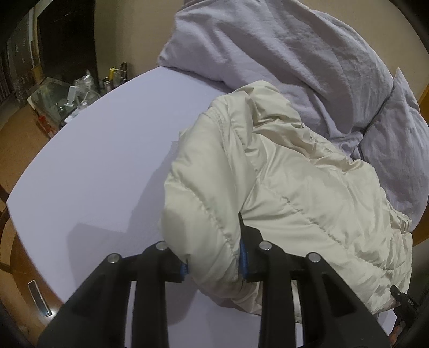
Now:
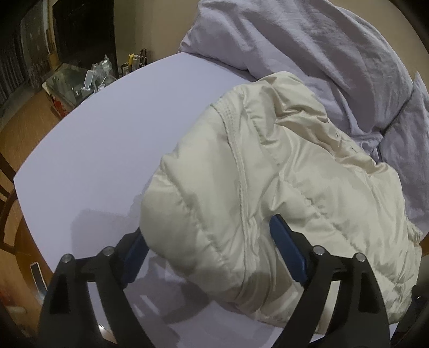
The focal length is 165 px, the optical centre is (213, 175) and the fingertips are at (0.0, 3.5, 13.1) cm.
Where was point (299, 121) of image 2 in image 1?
[274, 129]
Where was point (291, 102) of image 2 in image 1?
[267, 111]
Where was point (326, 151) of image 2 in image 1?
[301, 154]
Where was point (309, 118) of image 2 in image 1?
[284, 126]
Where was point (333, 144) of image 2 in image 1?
[307, 147]
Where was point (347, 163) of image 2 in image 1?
[322, 163]
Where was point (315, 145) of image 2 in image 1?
[290, 150]
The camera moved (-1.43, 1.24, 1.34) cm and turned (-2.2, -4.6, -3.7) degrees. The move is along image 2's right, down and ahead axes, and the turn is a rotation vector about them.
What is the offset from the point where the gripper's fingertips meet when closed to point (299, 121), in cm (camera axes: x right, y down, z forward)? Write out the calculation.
Same point in image 1: (274, 129)
Lens distortion: too large to triangulate
Estimated depth ≈ 15.3 cm
Right of the camera ≈ 9.2 cm
Down from the camera ≈ -5.7 cm
From the fingertips = (right, down, depth) − fingertips = (9.2, -5.7, 15.3) − (0.0, 3.5, 13.1) = (9.2, -9.2, 2.2) cm
If I closed now, would that point be between the fingertips? no
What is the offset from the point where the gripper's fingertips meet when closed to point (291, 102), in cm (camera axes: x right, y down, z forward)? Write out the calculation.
Same point in image 1: (267, 111)
Lens distortion: too large to triangulate
Estimated depth ≈ 15.0 cm
Right of the camera ≈ 8.3 cm
Down from the camera ≈ -7.8 cm
From the fingertips = (right, down, depth) − fingertips = (8.3, -7.8, 15.0) − (0.0, 3.5, 13.1) = (8.3, -11.3, 1.9) cm
If I closed now, would that point be between the fingertips? no
